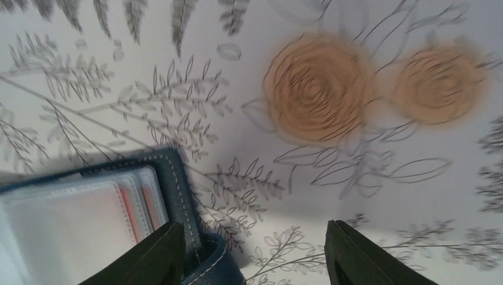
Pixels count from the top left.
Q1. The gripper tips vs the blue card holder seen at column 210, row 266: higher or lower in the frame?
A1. higher

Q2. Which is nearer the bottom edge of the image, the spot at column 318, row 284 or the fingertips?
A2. the spot at column 318, row 284

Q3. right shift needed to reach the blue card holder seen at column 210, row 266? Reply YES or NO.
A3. NO

